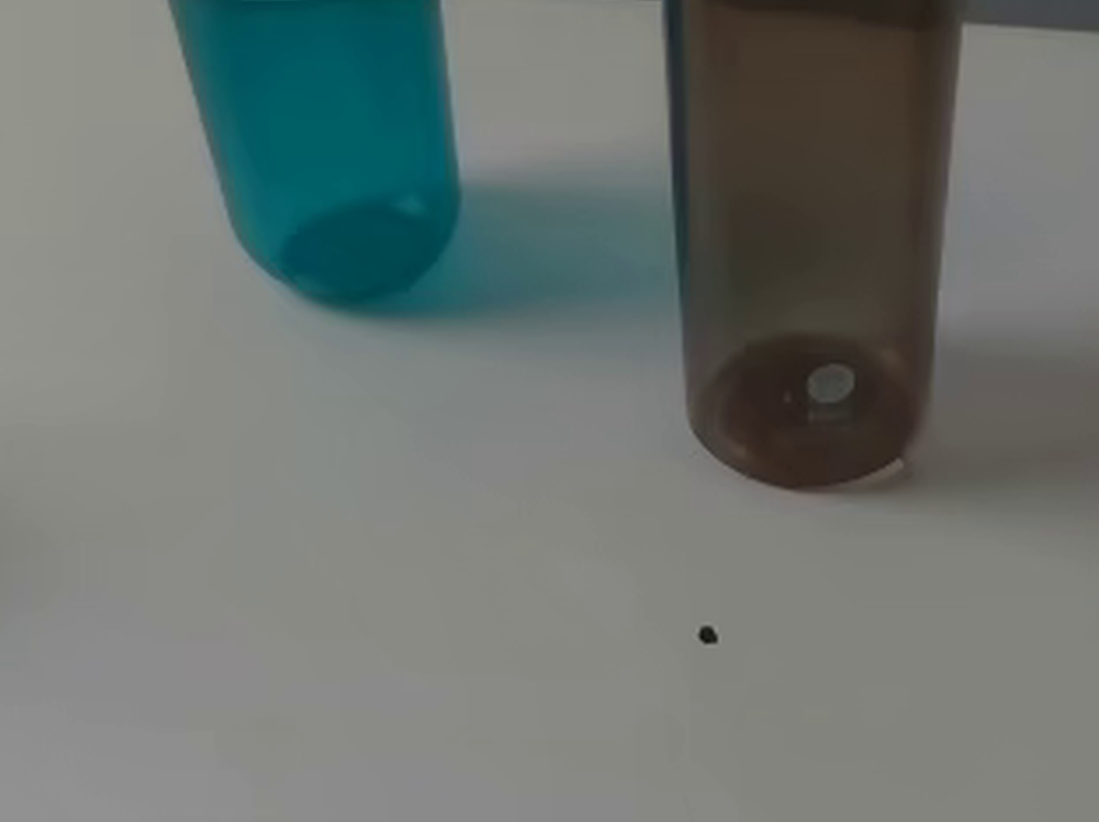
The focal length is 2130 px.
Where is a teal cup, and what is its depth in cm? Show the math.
Pixel: (316, 78)
Opposite edges: (198, 97), (445, 71)
Span in pixels = sqrt((445 - 198)^2 + (97 - 71)^2) = 248 px
Actual span ≈ 6.4 cm
Depth = focal length * actual span / span in pixels = 2130 * 6.4 / 248 = 55.0 cm
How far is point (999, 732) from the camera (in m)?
0.48
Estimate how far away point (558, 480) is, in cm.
54.1
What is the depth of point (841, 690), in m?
0.49
